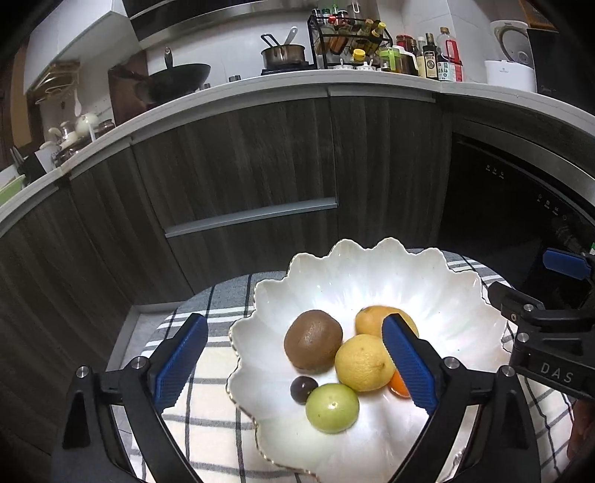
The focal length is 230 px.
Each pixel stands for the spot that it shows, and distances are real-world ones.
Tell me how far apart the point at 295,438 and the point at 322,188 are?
638mm

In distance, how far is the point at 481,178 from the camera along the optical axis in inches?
18.19

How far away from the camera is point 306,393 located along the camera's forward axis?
0.18m

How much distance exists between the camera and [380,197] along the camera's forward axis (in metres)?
0.70

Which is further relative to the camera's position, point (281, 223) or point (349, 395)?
point (281, 223)

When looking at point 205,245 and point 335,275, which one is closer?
point 335,275

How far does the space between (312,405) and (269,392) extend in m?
0.05

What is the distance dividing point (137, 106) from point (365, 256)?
1.32 meters

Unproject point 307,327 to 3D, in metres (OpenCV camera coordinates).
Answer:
(0.013, 0.072, 0.214)

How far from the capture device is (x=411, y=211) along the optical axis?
73.9 cm

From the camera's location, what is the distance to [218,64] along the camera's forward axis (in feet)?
2.59

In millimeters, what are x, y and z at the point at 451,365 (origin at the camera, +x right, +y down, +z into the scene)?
(58, 41, 62)

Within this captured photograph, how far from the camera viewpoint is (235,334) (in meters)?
0.20

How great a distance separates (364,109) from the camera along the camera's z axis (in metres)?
0.53

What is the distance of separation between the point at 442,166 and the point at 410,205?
191 millimetres

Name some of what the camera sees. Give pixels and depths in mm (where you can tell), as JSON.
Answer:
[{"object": "bowl", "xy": [372, 275], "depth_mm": 287}, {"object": "orange", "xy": [399, 386]}, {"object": "cabinets", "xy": [238, 163], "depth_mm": 600}, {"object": "cloth", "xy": [208, 405], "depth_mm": 201}, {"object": "lemon", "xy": [364, 362], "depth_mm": 168}]

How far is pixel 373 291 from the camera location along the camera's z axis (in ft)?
0.94

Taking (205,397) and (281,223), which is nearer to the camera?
(205,397)
